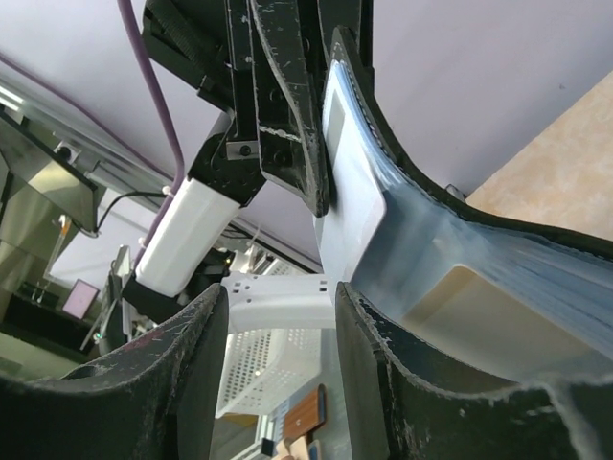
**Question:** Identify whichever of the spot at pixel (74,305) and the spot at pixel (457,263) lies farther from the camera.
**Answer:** The spot at pixel (74,305).

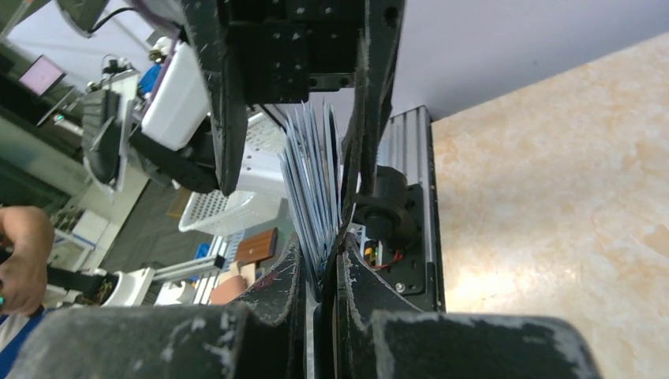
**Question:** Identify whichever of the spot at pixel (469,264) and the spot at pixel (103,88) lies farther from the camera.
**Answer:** The spot at pixel (103,88).

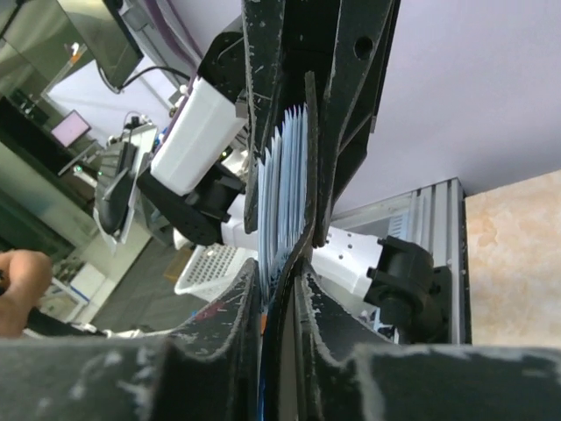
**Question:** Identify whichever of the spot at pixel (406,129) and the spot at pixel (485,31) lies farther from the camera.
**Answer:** The spot at pixel (406,129).

